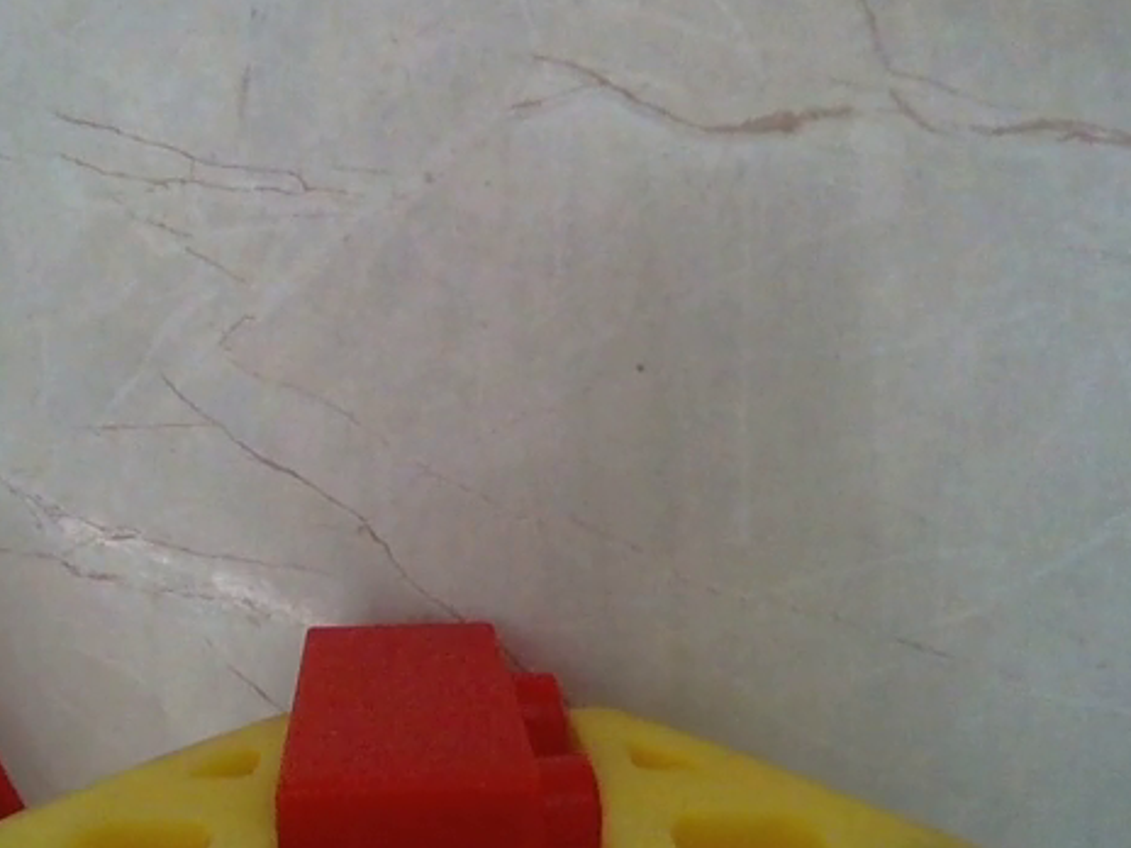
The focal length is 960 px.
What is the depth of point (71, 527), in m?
0.112
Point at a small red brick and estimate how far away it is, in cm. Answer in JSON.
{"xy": [413, 790], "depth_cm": 6.8}
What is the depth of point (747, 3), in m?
0.086
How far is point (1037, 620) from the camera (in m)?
0.087
